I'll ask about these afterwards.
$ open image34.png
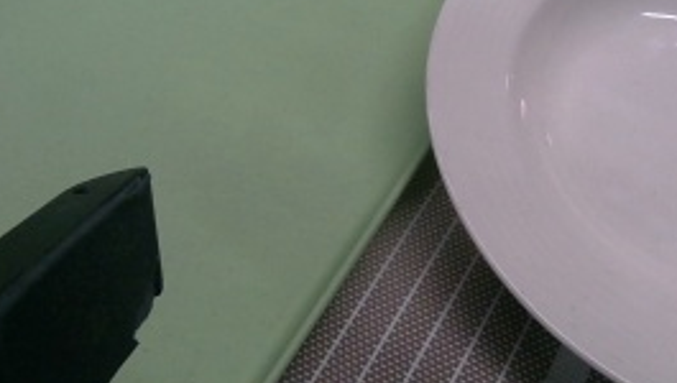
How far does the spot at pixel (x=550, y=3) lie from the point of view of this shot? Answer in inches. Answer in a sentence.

It's 8.1 inches away.

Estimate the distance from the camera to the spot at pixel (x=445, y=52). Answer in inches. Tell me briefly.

Around 7.6 inches.

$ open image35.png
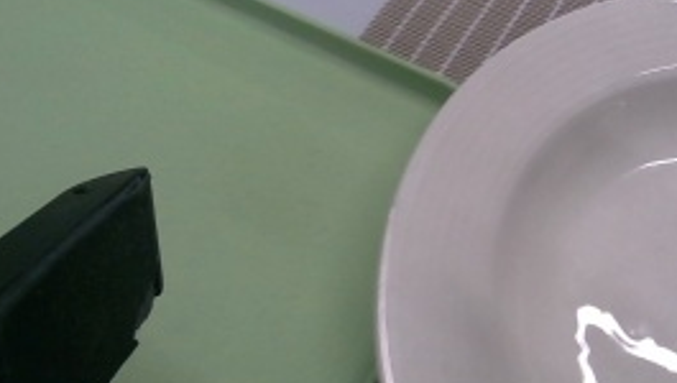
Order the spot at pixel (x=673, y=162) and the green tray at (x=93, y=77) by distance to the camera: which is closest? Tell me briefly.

The spot at pixel (x=673, y=162), I think.

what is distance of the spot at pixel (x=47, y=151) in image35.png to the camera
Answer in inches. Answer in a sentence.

I'd estimate 8.9 inches.

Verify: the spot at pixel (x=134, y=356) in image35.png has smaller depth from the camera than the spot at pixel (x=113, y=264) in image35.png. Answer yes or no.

No.

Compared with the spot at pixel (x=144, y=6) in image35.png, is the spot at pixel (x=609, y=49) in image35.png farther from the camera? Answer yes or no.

No.

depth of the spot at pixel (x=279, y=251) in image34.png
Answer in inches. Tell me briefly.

Somewhere near 7.9 inches.

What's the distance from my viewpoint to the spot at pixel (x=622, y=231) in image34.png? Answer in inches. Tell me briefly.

Depth: 7.4 inches.

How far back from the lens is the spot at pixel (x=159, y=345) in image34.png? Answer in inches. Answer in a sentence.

The camera is 7.5 inches from the spot at pixel (x=159, y=345) in image34.png.

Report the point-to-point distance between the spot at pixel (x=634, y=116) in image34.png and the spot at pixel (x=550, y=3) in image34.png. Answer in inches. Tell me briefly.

Somewhere around 2.1 inches.

